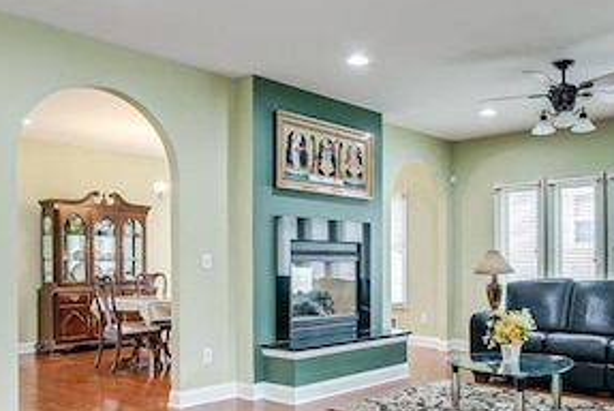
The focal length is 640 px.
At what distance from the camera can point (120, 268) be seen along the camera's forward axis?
29.8 ft

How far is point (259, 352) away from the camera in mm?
5642

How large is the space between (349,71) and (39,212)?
521cm

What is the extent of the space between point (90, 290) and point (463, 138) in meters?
5.28

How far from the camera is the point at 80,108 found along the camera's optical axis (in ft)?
23.5

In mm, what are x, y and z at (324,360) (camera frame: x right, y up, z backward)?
(167, -1379, -5572)

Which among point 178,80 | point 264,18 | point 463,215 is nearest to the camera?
point 264,18

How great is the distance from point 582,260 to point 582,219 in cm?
48

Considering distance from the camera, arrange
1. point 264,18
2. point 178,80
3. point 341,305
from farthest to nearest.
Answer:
point 341,305 → point 178,80 → point 264,18

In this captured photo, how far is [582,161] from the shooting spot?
286 inches

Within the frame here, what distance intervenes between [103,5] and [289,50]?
1.40 meters

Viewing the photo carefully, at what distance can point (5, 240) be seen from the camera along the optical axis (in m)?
4.38

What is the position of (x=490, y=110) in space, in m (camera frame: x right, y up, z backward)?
(2.01, 1.02, -6.86)

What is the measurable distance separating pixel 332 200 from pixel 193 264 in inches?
65.5

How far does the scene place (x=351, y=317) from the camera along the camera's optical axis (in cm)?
652

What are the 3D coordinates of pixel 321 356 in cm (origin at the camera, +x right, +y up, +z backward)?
(15, -133, -554)

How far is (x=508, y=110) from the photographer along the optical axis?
6.84 meters

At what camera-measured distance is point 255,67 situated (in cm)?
559

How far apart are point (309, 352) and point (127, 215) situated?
185 inches

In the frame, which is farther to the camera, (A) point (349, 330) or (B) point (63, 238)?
(B) point (63, 238)

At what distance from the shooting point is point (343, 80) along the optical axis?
5.92 metres

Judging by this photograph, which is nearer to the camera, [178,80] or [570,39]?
[570,39]

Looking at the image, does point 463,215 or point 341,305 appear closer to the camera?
point 341,305
